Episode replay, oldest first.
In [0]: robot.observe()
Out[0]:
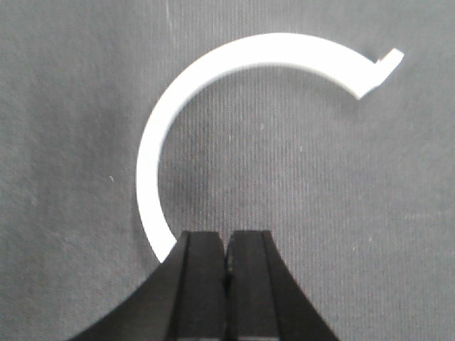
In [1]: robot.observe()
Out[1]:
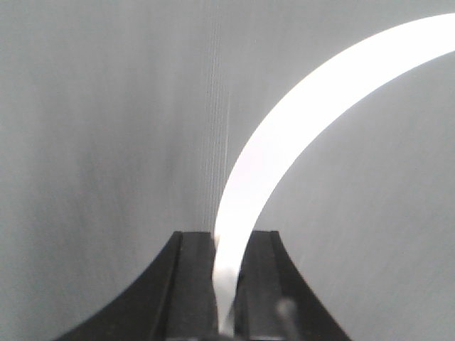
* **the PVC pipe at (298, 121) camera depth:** 0.097 meters
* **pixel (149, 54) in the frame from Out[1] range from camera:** 0.320 meters
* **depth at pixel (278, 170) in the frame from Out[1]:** 0.098 meters
